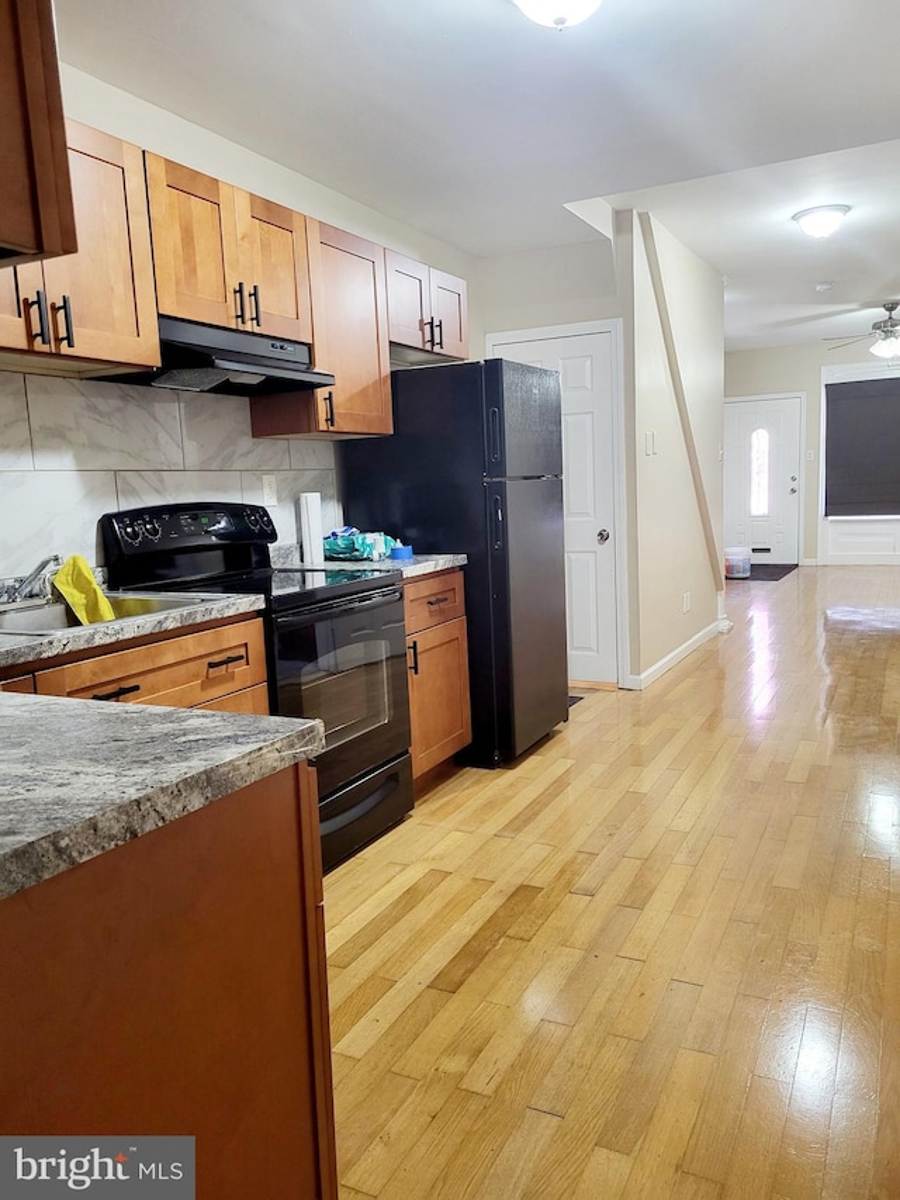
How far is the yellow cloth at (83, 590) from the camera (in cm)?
236.1
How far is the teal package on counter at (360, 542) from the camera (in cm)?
348.6
